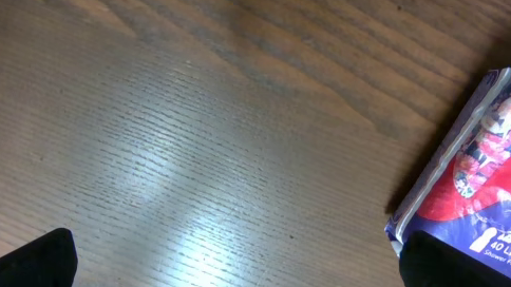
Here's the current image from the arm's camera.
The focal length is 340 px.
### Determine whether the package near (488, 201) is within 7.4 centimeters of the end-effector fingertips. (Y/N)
N

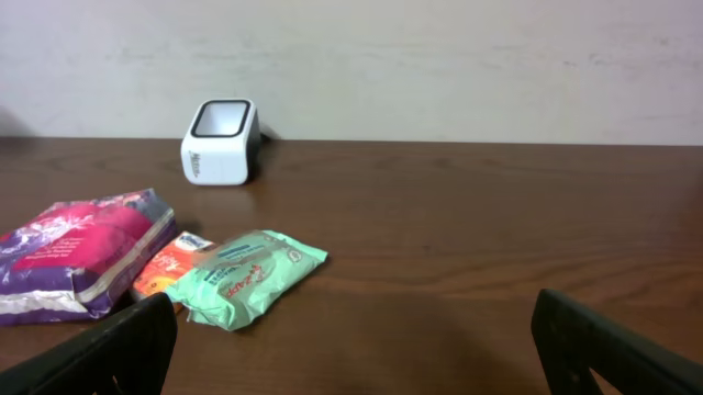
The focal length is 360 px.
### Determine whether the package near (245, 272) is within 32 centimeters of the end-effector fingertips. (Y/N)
Y

